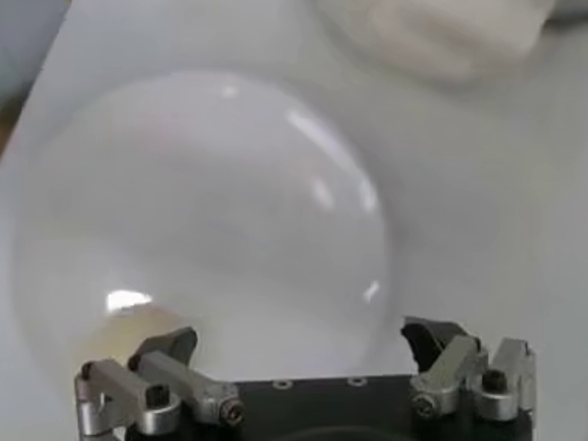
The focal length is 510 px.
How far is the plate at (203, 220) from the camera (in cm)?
43.1
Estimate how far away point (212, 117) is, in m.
0.443
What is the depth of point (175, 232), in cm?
44.3
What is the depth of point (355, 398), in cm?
15.5
